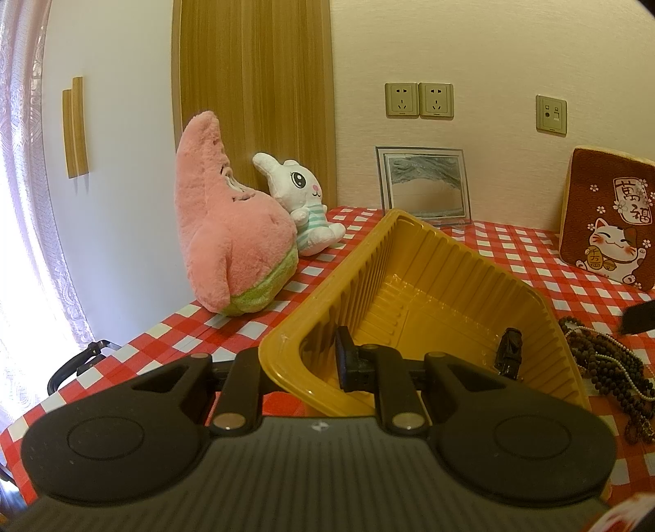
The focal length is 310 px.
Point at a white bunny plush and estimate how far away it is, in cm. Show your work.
Location: (294, 185)
Opposite edges: (283, 163), (325, 248)
Apparent span = sqrt((325 - 283)^2 + (248 - 163)^2) = 95 px
Physical span ≈ 15.6 cm
Depth = focal length * physical span / apparent span = 310 * 15.6 / 95 = 50.9 cm
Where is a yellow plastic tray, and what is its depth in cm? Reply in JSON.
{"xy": [412, 290], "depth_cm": 32.4}
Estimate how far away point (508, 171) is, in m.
0.619
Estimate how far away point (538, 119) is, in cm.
53.0
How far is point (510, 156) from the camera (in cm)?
60.2
